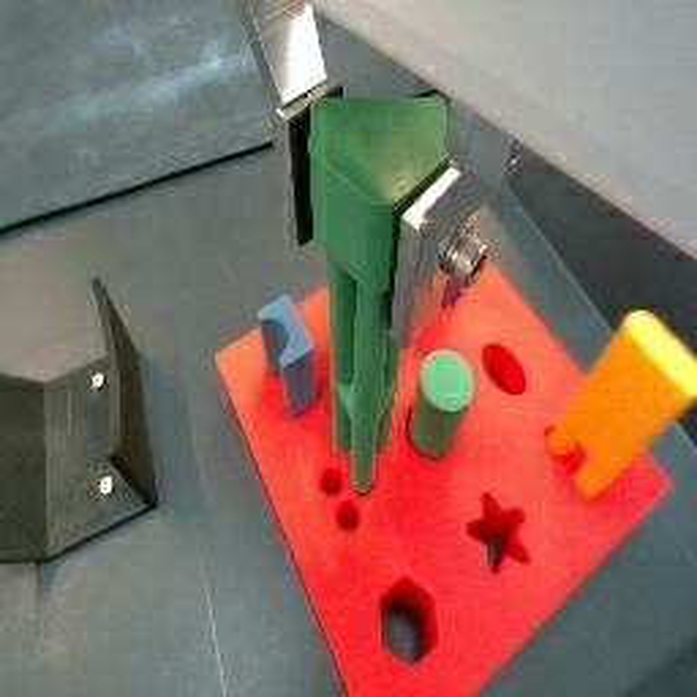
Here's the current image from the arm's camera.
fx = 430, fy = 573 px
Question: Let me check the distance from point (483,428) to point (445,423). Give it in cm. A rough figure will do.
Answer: About 5 cm

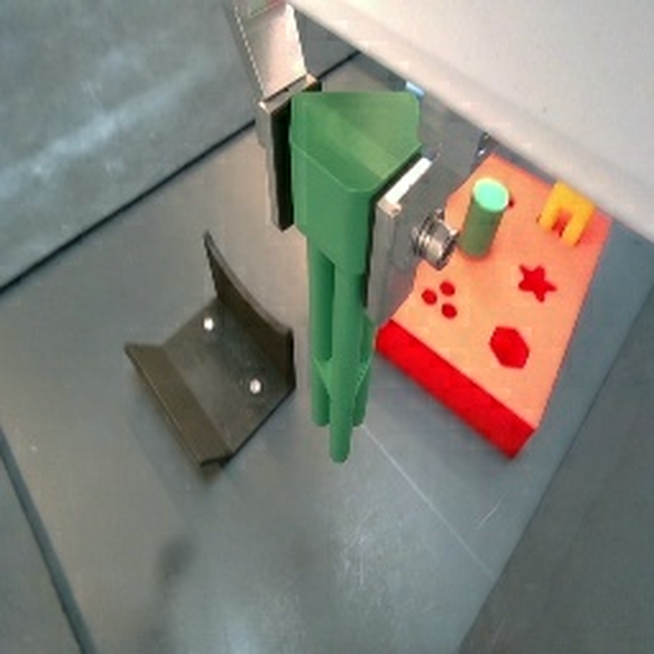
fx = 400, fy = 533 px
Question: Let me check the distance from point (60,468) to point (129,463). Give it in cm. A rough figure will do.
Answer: About 6 cm

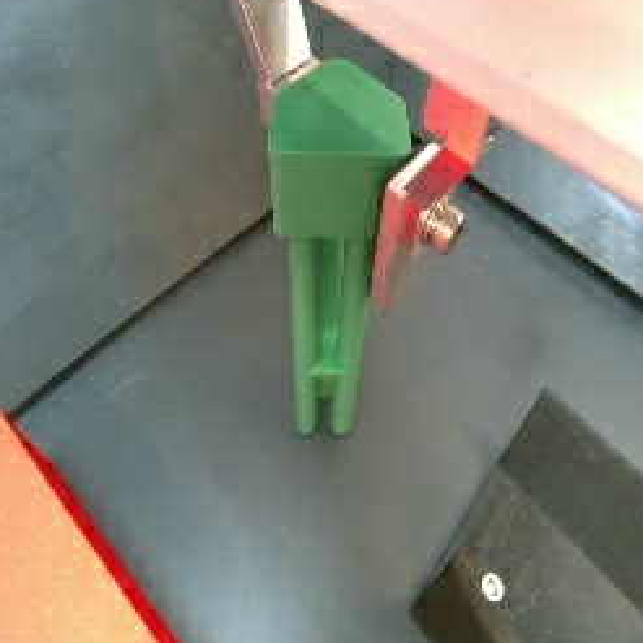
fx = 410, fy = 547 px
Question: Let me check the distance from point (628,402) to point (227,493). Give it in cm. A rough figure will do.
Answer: About 24 cm

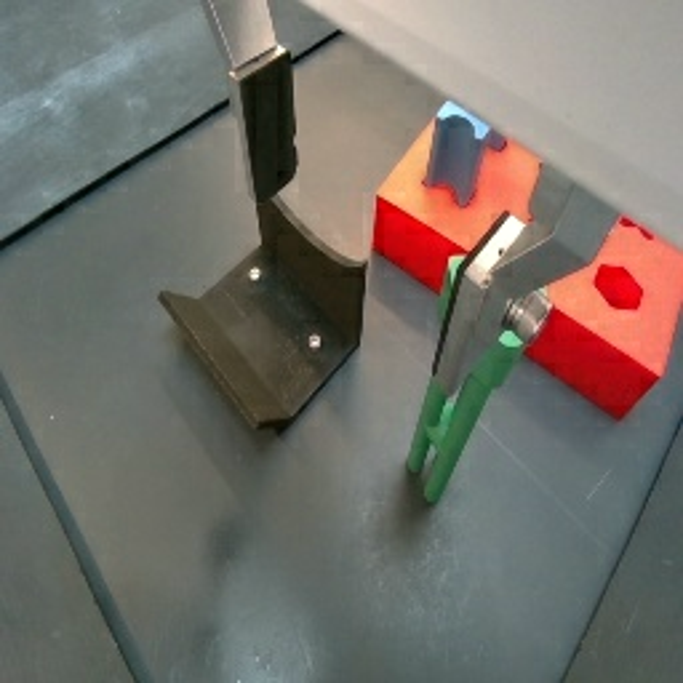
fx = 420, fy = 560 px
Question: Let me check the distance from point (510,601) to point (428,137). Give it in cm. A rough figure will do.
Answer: About 29 cm

